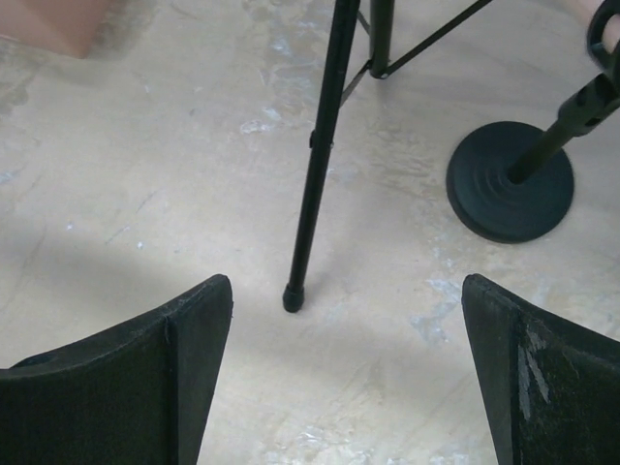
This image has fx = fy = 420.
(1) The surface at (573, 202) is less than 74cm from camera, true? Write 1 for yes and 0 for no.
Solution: 1
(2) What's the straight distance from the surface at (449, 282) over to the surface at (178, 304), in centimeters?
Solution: Just about 29.0cm.
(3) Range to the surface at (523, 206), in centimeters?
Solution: Roughly 34.5cm from the viewpoint.
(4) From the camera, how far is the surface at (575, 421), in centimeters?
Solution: I'd say 7.1cm.
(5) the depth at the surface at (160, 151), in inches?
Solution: The camera is 16.4in from the surface at (160, 151).
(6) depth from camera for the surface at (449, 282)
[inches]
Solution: I'd say 14.1in.
